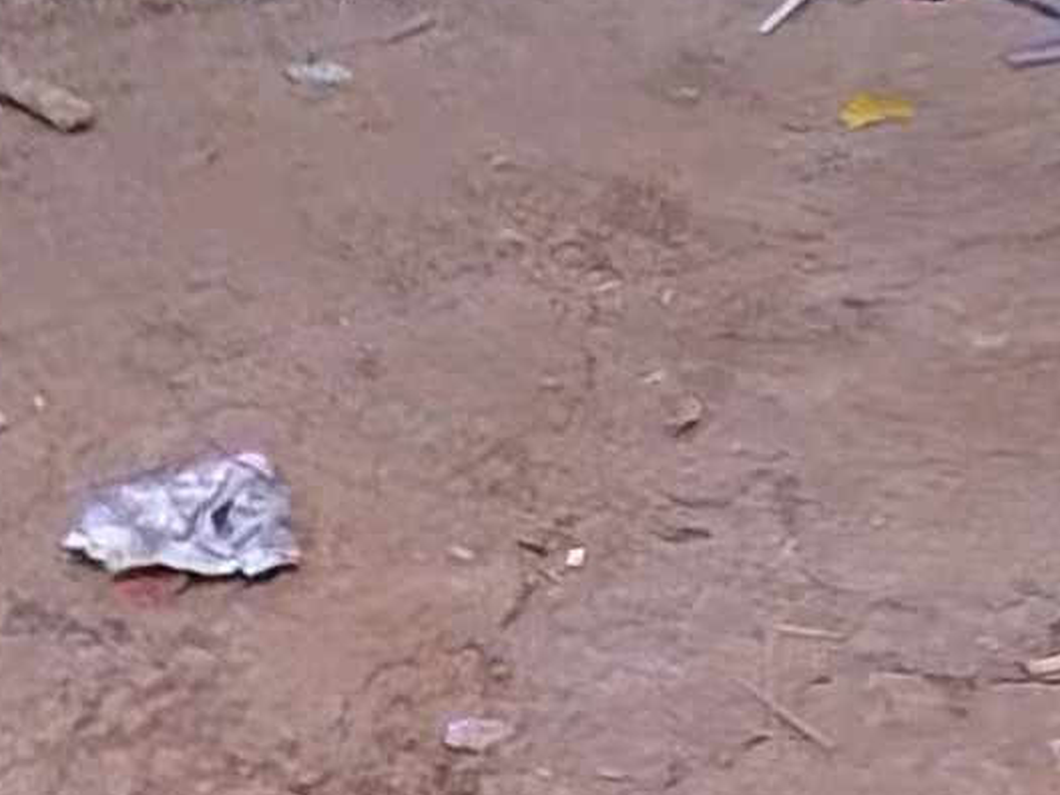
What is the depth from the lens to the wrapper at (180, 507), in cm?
131.3
